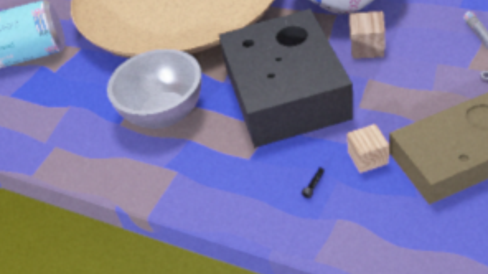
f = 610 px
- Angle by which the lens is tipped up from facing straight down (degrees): 43°
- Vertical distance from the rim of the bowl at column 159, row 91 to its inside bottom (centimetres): 3.4 cm
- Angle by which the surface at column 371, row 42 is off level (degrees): 89°
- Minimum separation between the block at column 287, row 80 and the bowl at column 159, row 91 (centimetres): 2.5 cm
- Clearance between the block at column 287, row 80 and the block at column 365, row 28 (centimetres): 2.6 cm
